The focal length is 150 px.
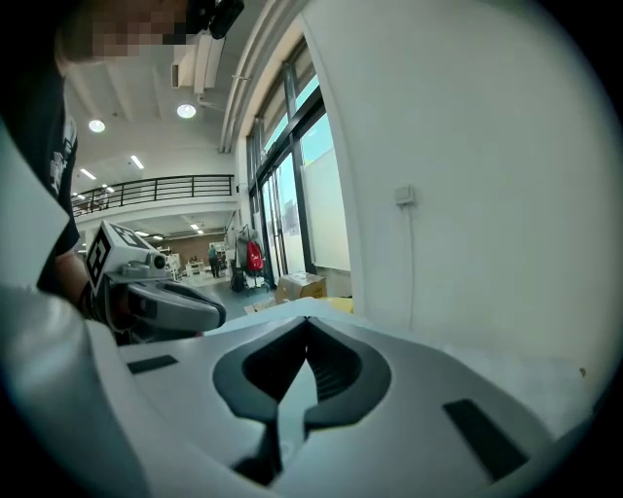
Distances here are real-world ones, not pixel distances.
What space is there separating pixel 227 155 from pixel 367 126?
5519mm

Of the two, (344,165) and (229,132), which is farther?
(229,132)

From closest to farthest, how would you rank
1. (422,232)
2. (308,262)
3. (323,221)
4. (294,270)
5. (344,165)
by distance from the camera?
(422,232) → (344,165) → (323,221) → (308,262) → (294,270)

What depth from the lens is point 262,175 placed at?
9.437 ft

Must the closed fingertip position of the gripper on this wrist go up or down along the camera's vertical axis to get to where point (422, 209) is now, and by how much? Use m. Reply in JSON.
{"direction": "up", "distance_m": 0.212}

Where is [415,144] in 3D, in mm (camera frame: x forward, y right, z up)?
(486, 466, 452)

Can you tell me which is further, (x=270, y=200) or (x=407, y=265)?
(x=270, y=200)

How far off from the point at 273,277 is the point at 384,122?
10.113 ft

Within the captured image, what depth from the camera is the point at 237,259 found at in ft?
10.12

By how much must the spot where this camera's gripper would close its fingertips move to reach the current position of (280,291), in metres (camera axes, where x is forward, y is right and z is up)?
(1.428, -0.306, -0.432)

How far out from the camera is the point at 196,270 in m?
3.98

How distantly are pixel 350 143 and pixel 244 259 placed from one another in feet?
9.36

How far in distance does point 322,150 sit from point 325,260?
1246mm

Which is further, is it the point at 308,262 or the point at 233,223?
the point at 233,223

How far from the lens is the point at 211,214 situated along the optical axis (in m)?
4.50

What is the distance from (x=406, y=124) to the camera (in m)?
0.49

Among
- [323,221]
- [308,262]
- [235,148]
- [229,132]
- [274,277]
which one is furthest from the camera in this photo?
[235,148]

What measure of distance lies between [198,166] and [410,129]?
5.70m

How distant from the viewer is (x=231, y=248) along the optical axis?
3814 mm

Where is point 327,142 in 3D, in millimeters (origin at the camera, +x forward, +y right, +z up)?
(1374, 191, 1119)

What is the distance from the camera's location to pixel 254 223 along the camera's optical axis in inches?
152.87

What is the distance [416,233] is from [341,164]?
1.971 feet

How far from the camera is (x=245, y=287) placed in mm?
3181

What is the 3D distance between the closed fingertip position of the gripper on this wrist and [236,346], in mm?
57

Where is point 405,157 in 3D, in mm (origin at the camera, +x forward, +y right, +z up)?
(539, 438, 411)

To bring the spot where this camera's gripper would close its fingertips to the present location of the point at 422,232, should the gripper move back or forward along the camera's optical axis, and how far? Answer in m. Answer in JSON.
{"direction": "forward", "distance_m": 0.436}

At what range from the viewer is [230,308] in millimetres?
2447
